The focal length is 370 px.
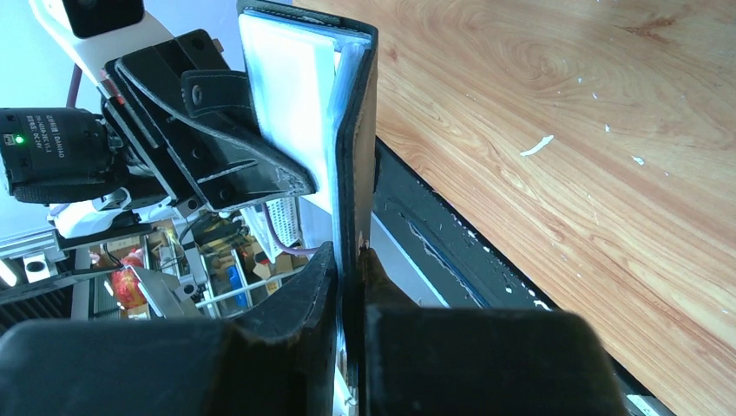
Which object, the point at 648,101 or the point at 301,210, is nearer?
the point at 648,101

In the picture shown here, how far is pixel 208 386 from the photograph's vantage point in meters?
0.036

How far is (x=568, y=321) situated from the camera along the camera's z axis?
34 mm

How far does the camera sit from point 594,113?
0.757 feet

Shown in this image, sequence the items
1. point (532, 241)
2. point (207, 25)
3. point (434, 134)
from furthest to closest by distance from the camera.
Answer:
point (207, 25), point (434, 134), point (532, 241)

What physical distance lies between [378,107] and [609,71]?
11.53 inches

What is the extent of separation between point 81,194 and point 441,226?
334 mm

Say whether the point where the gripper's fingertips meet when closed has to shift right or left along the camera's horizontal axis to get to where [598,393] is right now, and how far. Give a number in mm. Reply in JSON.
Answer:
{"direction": "right", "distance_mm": 25}

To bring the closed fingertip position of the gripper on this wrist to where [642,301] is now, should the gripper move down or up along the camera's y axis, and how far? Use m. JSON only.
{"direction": "down", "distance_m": 0.043}

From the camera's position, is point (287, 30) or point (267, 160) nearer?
point (287, 30)

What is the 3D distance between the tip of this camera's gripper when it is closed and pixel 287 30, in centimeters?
9.6

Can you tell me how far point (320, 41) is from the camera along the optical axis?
0.151m

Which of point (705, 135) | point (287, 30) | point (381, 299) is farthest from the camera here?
point (705, 135)

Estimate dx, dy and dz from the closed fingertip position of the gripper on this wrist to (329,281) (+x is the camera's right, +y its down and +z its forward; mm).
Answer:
(-4, 3, -45)

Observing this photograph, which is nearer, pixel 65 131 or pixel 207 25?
pixel 65 131

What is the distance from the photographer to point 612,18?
20.7 cm

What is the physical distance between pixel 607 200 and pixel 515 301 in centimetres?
14.2

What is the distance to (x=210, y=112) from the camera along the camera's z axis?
0.191 m

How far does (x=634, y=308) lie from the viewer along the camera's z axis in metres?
0.243

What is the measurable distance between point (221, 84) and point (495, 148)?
0.224 metres

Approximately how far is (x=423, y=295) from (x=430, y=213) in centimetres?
13.2

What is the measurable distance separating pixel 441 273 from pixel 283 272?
13.993ft

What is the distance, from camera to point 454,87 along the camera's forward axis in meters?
0.340

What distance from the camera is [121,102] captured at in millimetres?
209

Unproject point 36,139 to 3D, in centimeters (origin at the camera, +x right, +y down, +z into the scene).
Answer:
(-20.5, -4.1, 23.1)

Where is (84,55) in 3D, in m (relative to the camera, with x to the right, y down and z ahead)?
(-0.153, -0.082, 0.201)

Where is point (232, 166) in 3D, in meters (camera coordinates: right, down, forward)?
(-0.078, -0.023, 0.219)
